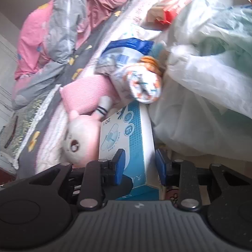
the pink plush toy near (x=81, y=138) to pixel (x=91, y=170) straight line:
16.7 cm
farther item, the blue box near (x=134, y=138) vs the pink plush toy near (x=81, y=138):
the pink plush toy
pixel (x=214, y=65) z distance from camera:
11.0 cm
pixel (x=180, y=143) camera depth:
16.1 cm
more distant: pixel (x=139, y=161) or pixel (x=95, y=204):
pixel (x=139, y=161)
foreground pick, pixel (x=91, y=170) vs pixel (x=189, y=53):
pixel (x=91, y=170)
